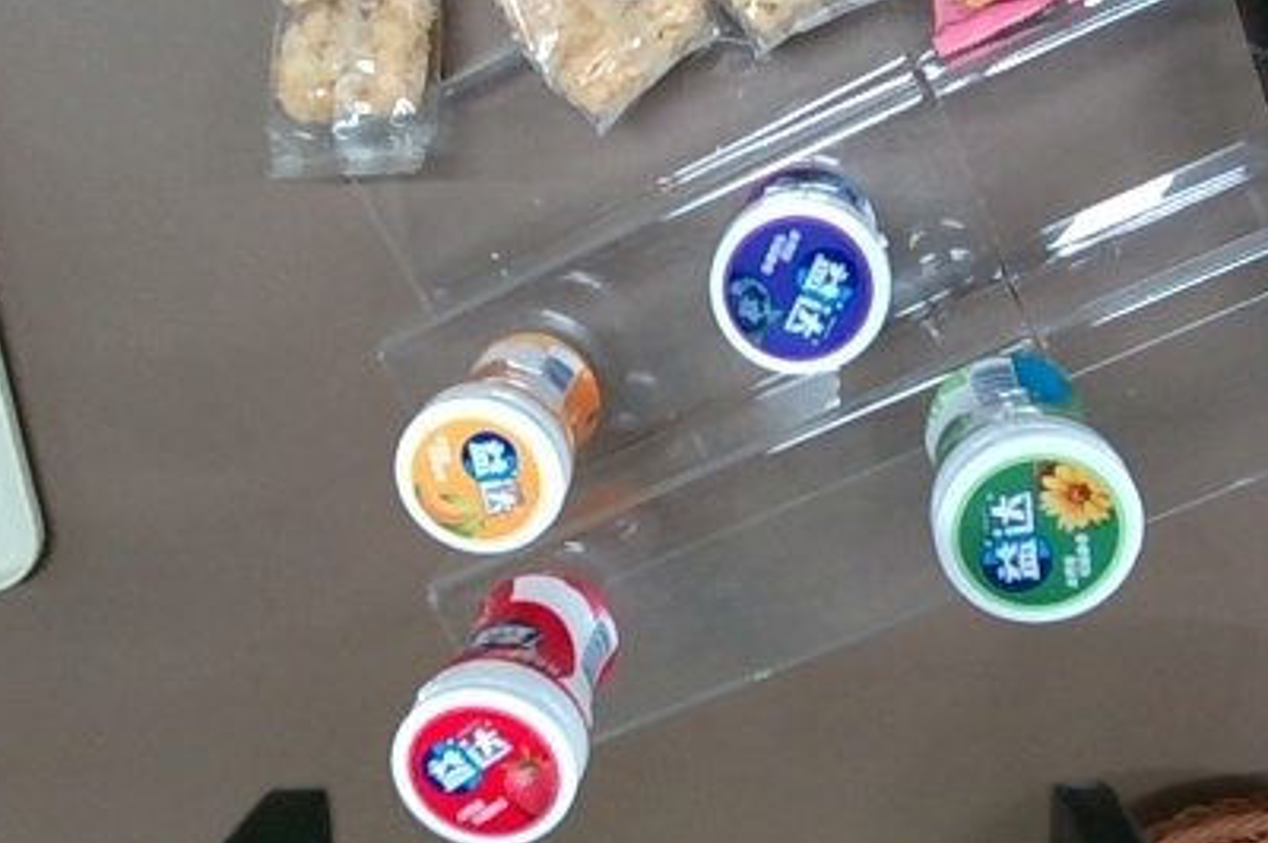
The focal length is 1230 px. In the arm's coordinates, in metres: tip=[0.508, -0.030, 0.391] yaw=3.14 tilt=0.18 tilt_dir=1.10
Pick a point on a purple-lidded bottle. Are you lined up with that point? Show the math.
Purple-lidded bottle: pixel (800, 280)
Going straight down, the gripper lands at: (811, 340)
Error right in the picture ≈ -0.003 m
Error up in the picture ≈ 0.019 m
Picture right, in the arm's axes = (cos(yaw), sin(yaw)) = (cos(3.14), sin(3.14)) = (-1.000, 0.002)
Picture up, in the arm's axes = (-sin(yaw), cos(yaw)) = (-0.002, -1.000)
Move = error right × picture right + error up × picture up = -0.003 × (-1.000, 0.002) + 0.019 × (-0.002, -1.000) = (0.003, -0.019) m
Target = tip + move = (0.508, -0.030) + (0.003, -0.019) = (0.511, -0.049) m
Length of the move = √(0.003² + (-0.019)²) = 0.019 m
Lined up (within 0.02 m)? 0.019 < 0.02, so yes
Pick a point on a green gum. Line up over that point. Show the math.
Green gum: pixel (1038, 514)
Going straight down, the gripper lands at: (811, 340)
Error right in the picture ≈ 0.063 m
Error up in the picture ≈ -0.031 m
Picture right, in the arm's axes = (cos(yaw), sin(yaw)) = (cos(3.14), sin(3.14)) = (-1.000, 0.002)
Picture up, in the arm's axes = (-sin(yaw), cos(yaw)) = (-0.002, -1.000)
Move = error right × picture right + error up × picture up = 0.063 × (-1.000, 0.002) + (-0.031) × (-0.002, -1.000) = (-0.063, 0.031) m
Target = tip + move = (0.508, -0.030) + (-0.063, 0.031) = (0.445, 0.001) m
Length of the move = √((-0.063)² + 0.031²) = 0.070 m
Lined up already (within 0.02 m)? 0.070 ≥ 0.02, so no
